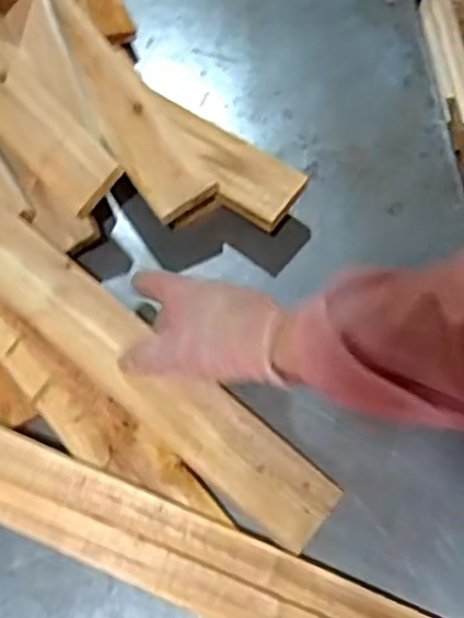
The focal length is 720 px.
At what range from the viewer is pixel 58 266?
583mm

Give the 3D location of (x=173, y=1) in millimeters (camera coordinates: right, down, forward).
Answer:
(-65, -340, 775)

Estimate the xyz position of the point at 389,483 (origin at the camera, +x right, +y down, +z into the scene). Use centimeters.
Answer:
(11.9, 13.2, 56.8)

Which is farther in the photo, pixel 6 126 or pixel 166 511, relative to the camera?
pixel 6 126

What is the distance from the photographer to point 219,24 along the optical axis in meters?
0.76

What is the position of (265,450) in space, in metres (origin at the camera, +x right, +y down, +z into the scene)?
(0.025, 0.106, 0.555)

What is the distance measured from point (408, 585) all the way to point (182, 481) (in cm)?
17.9

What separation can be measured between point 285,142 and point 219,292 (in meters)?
0.23

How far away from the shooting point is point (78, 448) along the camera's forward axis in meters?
0.55

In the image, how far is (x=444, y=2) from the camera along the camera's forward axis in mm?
994

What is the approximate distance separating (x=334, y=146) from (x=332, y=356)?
1.017 ft

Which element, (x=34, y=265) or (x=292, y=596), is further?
(x=34, y=265)

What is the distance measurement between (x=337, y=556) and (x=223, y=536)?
92mm

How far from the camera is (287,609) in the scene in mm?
509

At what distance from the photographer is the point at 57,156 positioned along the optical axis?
2.030 ft

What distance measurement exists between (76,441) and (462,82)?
0.69 metres

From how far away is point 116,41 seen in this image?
723 millimetres

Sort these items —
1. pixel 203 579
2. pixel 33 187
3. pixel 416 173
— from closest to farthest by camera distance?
1. pixel 203 579
2. pixel 33 187
3. pixel 416 173

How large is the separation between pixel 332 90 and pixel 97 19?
0.822 ft

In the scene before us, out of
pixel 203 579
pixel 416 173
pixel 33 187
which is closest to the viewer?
pixel 203 579

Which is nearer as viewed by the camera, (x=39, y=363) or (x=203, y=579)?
(x=203, y=579)

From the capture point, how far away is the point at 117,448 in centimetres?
55.2

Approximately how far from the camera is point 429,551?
21.68 inches
